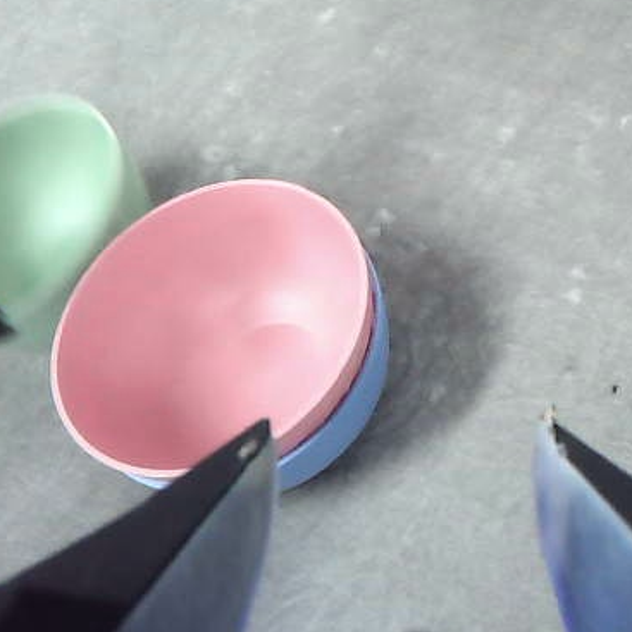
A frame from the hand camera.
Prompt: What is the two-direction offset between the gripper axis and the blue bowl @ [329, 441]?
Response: 3.3 centimetres to the left; 11.1 centimetres down

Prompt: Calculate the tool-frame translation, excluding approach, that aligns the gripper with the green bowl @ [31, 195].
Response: 23.8 centimetres to the left; 5.2 centimetres down

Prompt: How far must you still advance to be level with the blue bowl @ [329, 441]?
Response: around 17.4 centimetres

